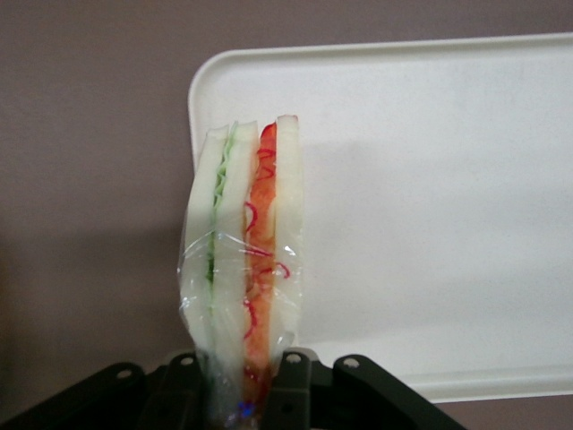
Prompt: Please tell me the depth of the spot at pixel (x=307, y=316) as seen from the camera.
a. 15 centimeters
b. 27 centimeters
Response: b

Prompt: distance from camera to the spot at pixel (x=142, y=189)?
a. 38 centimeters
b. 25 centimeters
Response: b

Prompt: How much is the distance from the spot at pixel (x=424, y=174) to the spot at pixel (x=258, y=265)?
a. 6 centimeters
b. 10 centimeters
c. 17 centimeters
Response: c

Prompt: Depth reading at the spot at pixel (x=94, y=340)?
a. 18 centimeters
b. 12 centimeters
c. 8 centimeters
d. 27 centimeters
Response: d

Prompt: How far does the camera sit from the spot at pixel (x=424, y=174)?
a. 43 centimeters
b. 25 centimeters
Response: b

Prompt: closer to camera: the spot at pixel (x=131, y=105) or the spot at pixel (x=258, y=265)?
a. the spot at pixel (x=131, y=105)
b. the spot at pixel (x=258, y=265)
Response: b

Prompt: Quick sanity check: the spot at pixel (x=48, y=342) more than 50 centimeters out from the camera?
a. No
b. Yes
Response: a

